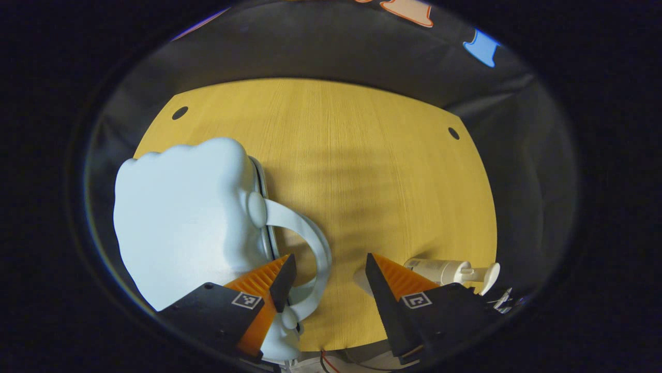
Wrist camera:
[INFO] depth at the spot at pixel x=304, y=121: 31 centimeters.
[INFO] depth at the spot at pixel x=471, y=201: 35 centimeters.
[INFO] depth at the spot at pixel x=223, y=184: 11 centimeters.
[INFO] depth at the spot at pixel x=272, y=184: 25 centimeters.
